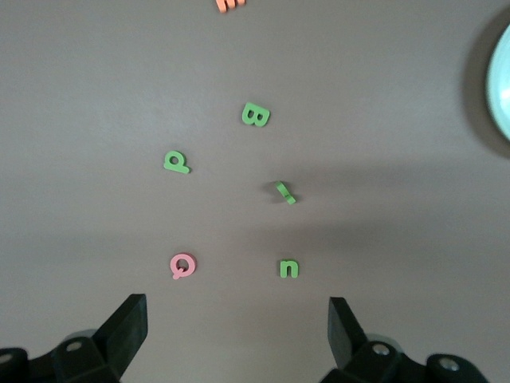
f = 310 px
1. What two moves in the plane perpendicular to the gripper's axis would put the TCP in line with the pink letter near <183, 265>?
left 8.9 cm, then down 5.4 cm
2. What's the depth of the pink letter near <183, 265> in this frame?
~41.3 cm
